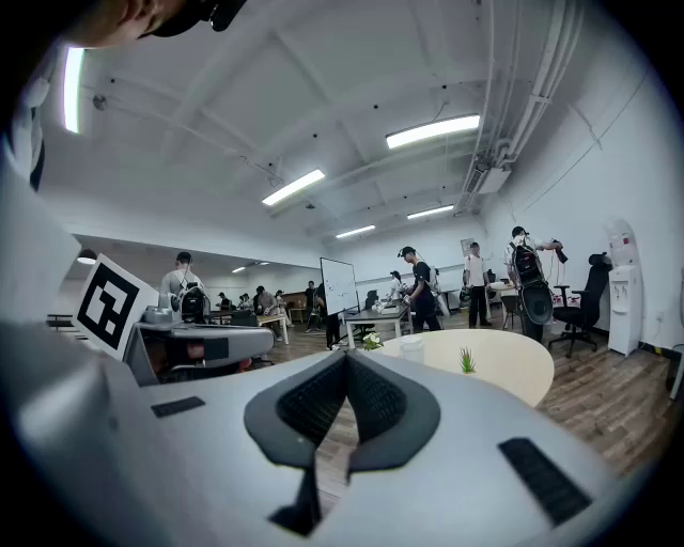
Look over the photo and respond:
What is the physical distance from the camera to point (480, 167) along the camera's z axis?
2.261 metres

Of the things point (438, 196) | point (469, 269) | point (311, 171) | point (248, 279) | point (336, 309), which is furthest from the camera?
point (248, 279)

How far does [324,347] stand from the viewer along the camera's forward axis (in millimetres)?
3239

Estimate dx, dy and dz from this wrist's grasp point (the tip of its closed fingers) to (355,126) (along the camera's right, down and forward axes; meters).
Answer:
(0.149, -2.322, 1.939)

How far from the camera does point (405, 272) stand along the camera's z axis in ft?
16.052

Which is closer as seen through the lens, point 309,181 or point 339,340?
point 309,181

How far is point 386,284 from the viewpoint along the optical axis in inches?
198.28

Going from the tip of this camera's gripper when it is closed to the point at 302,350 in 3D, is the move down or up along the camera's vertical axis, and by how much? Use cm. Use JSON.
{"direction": "down", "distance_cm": 163.7}

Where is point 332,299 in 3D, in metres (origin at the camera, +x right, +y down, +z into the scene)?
(-0.210, 0.458, 2.499)

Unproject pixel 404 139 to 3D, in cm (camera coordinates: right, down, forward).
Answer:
(71.3, -161.0, 159.8)

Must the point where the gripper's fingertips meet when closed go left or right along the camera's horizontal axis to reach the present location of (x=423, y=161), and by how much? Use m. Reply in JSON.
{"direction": "right", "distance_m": 1.521}

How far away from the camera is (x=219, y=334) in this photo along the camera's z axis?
0.111 meters

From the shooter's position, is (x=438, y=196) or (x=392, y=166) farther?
(x=438, y=196)

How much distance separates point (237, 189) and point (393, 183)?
3512mm

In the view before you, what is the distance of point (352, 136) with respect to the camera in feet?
7.226

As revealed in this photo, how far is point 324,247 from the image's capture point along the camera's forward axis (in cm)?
585.1

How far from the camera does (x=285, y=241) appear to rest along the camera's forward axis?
4.336m

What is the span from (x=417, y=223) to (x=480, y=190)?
2.262 meters

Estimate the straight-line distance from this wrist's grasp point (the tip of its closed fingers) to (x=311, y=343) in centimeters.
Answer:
392.7

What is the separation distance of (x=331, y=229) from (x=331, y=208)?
860 mm

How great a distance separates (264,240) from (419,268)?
3.482 meters

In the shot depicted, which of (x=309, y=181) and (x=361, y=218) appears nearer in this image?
(x=309, y=181)

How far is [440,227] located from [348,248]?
3.169 m

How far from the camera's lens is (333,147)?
247.0 cm

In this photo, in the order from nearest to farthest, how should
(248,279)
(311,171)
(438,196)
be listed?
(311,171) < (438,196) < (248,279)

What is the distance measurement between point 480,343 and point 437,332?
0.388m

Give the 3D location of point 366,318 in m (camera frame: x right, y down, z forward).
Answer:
(0.264, 0.649, 2.100)
